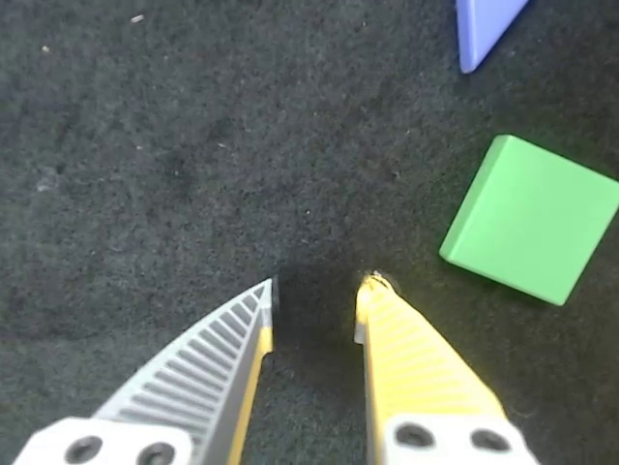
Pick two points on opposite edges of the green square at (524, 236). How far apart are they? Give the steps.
Real size ≈ 3.9 cm
Edges: (504, 283), (561, 156)
Apparent size = √((561 − 504)² + (283 − 156)²) = 139 px
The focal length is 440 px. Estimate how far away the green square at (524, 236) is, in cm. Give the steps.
Distance = focal length × real size / apparent size = 440 × 3.9 / 139 = 12.3 cm
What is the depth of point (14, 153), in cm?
13.8
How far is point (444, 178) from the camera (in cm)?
13.3
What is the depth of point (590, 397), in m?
0.146
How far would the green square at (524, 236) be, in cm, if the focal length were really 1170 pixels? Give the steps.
Distance = focal length × real size / apparent size = 1170 × 3.9 / 139 = 32.8 cm
